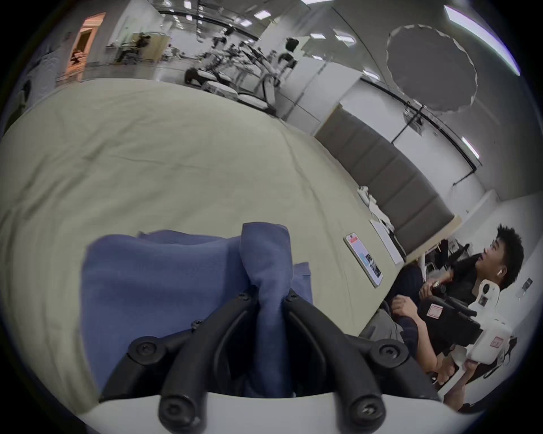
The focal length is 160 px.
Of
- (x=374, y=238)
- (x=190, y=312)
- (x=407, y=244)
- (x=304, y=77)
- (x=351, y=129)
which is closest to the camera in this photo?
(x=190, y=312)

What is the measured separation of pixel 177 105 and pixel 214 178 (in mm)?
386

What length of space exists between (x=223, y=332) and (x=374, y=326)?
35.6 cm

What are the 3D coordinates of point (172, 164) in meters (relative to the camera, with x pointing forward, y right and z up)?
(0.223, -0.164, 0.089)

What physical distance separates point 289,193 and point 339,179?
1.520ft

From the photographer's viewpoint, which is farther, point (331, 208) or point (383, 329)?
point (331, 208)

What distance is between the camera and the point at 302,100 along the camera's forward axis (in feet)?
8.895

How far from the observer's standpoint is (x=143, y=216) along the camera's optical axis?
0.487 ft

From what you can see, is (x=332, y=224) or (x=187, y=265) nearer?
(x=187, y=265)

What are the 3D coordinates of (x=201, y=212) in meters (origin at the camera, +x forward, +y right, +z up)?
(0.200, -0.093, 0.007)

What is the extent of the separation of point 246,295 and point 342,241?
31.8cm

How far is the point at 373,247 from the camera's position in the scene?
0.445m

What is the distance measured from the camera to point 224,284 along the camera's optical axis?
12.9 cm

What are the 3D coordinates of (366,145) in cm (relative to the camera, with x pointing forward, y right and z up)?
(84.6, 60.8, 46.4)

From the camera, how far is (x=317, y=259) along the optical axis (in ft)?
0.869

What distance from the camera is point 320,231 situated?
32.5cm

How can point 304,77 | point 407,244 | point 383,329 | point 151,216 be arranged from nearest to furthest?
1. point 151,216
2. point 383,329
3. point 407,244
4. point 304,77

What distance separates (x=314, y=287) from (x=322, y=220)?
17.8 cm

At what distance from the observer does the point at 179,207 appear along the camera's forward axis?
0.606 ft

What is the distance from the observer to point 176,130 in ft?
0.940

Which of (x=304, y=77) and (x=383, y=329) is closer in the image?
(x=383, y=329)

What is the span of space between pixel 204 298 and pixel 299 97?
3.796 m

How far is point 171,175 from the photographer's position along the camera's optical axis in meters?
0.208
